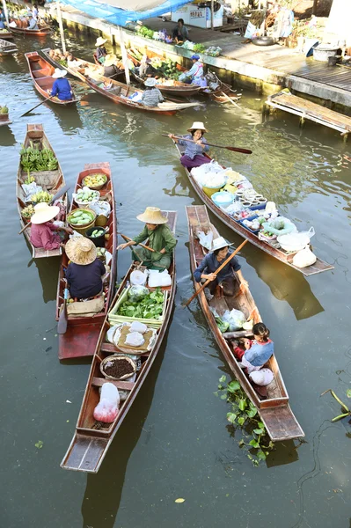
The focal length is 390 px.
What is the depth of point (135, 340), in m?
5.62
